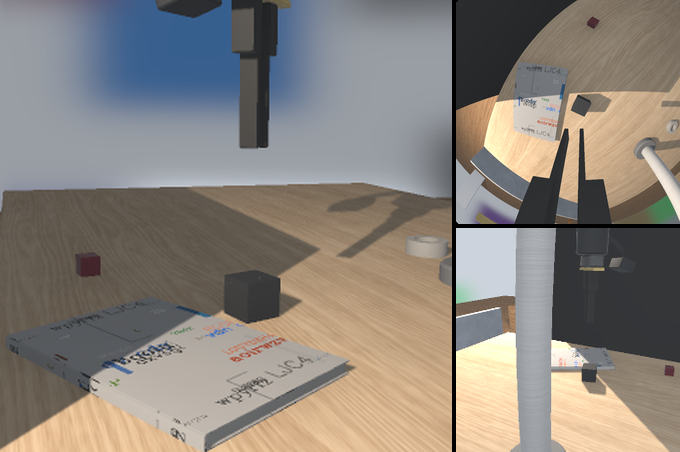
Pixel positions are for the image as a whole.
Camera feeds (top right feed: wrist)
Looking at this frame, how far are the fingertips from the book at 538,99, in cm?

About 17.4 centimeters

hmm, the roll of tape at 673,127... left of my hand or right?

Right

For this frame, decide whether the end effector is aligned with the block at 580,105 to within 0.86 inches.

Yes

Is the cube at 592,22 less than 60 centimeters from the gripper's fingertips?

Yes

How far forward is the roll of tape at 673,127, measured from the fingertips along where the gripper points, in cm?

About 14.6 centimeters

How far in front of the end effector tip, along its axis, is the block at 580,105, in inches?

About 4.5 inches

